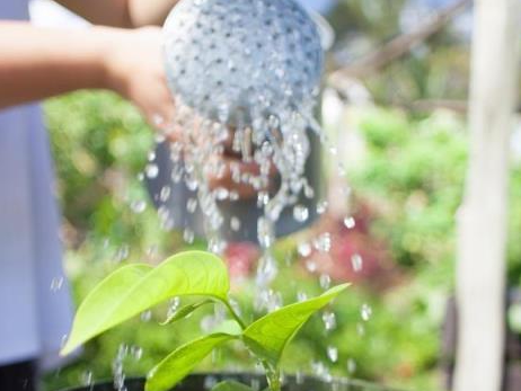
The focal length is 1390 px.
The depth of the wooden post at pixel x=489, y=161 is 3273 millimeters.
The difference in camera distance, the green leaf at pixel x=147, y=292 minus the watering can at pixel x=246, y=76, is -383 millimeters.
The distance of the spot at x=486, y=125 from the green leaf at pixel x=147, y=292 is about 2555 millimeters.
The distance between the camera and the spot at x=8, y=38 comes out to 1265 millimeters.
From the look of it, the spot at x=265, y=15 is 1151 millimeters from the camera.
